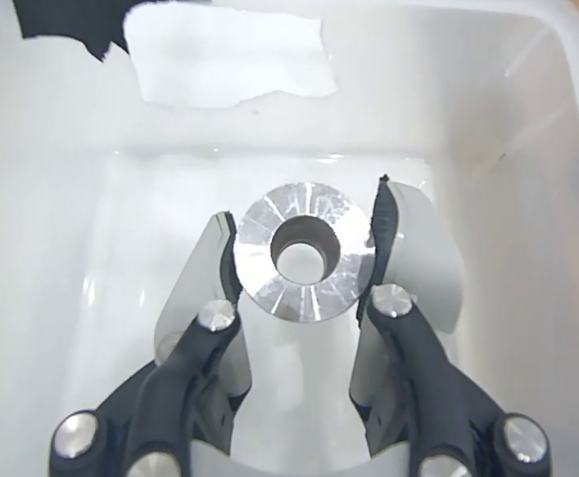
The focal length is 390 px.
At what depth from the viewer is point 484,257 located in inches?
6.21

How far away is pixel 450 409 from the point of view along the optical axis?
68mm

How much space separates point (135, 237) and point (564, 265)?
6.98 inches

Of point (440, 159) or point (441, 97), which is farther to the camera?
point (440, 159)

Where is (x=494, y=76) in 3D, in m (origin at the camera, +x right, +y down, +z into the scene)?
(0.077, -0.062, 0.138)

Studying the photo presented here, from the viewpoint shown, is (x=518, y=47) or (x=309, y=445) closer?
(x=518, y=47)

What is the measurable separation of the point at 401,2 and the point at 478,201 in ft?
0.292

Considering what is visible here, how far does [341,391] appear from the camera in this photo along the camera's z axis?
0.580 ft

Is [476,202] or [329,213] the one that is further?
[476,202]

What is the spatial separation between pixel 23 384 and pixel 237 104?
0.473ft

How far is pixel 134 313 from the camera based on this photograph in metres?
0.185

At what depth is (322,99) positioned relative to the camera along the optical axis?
0.162m

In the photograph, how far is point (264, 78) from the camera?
15.0 cm

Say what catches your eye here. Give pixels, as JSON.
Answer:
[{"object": "silver ring", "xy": [304, 299]}]

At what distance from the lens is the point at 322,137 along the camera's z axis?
19.0 centimetres

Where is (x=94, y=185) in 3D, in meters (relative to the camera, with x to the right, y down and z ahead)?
(-0.096, -0.027, 0.198)

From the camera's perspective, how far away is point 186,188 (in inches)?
7.85

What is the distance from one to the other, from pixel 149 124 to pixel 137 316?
8.8 centimetres
